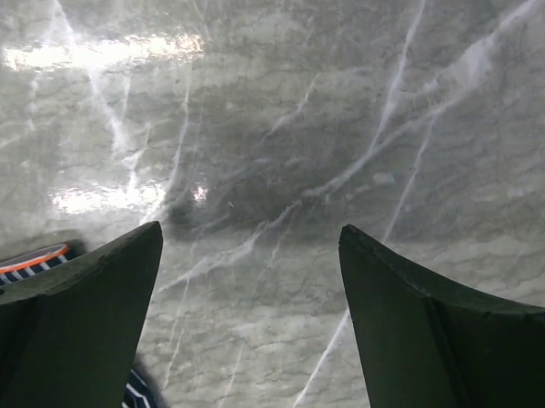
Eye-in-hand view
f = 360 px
Operator: Is the tool tip left of the striped fabric @ column 15, row 269? (Y/N)
Robot: N
